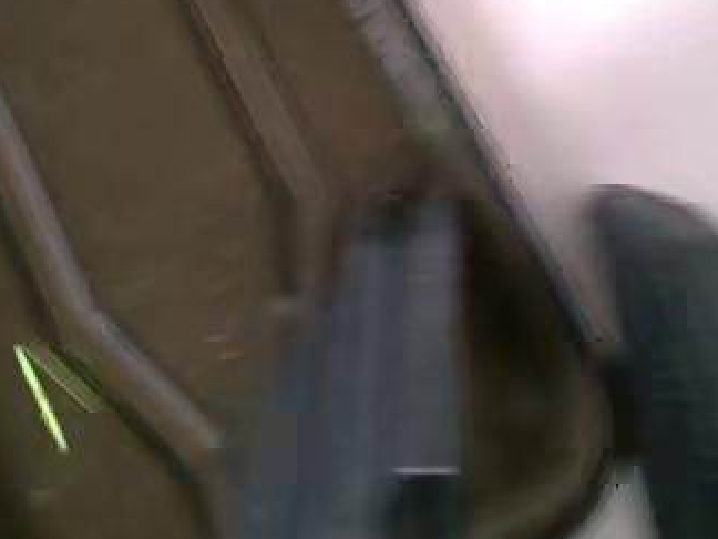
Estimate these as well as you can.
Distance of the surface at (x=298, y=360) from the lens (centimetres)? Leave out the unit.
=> 6.6
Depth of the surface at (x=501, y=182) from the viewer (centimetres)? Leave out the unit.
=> 9.7
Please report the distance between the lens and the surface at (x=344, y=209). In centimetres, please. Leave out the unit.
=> 9.2
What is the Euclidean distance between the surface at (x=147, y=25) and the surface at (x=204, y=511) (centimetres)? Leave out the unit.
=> 5.2
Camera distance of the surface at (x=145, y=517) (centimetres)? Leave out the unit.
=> 9.4
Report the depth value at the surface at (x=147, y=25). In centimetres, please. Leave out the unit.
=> 9.6
